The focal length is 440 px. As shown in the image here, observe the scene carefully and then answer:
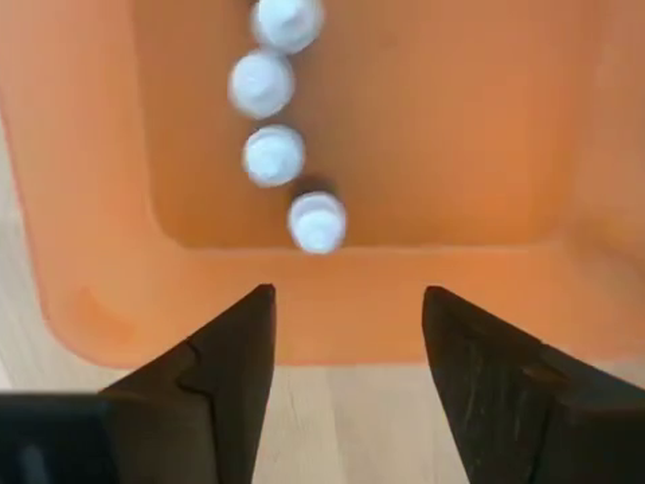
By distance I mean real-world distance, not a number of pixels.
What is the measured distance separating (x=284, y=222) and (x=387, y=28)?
8.2 cm

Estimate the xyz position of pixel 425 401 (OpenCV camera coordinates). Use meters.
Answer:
(0.050, 0.077, 0.211)

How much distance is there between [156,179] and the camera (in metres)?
0.17

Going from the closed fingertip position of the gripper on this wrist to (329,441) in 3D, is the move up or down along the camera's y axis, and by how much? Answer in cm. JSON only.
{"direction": "down", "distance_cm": 8.1}

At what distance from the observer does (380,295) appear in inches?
7.35

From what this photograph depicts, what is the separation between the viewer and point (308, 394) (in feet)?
0.68

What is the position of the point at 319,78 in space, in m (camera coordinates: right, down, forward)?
(-0.001, -0.061, 0.161)

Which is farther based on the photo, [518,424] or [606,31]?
[606,31]

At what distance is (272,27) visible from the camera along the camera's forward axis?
0.12m

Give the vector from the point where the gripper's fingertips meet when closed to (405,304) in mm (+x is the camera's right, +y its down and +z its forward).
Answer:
(27, 8, 78)

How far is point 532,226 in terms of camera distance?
18.7 centimetres

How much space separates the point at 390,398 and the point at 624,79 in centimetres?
16.6

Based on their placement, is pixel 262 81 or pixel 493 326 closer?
pixel 493 326

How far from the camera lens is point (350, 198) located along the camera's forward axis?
0.18m

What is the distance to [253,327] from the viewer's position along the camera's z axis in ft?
0.27

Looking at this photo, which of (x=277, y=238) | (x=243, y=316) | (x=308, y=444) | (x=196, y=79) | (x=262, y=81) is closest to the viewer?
(x=243, y=316)

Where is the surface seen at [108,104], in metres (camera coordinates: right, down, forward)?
(-0.078, -0.050, 0.156)

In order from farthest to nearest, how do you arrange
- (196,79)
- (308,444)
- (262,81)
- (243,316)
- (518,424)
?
(308,444), (196,79), (262,81), (243,316), (518,424)

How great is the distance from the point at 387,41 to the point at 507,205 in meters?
0.08

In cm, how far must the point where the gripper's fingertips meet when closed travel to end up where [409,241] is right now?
8.3

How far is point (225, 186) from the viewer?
6.76 inches

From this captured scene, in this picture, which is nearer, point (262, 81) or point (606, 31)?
point (262, 81)

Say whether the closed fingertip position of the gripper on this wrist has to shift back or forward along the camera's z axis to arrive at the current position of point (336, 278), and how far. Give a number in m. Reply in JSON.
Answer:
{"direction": "forward", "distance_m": 0.076}

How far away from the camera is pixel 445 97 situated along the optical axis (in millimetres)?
166

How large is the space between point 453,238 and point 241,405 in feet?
0.44

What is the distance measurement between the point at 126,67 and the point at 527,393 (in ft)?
0.52

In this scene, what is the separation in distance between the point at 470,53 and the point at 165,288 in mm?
147
